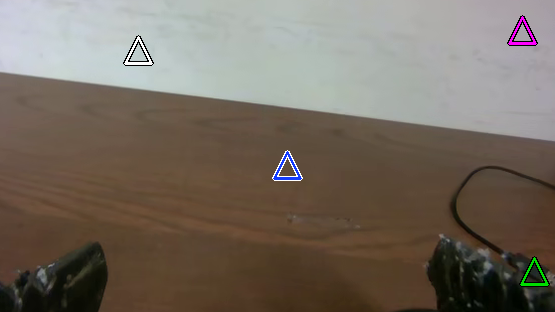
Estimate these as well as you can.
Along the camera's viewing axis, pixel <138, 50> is 569 mm out.
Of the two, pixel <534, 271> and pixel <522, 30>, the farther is pixel <522, 30>.
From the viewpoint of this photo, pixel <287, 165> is 445 mm away.
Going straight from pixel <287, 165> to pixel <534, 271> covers 287 mm.
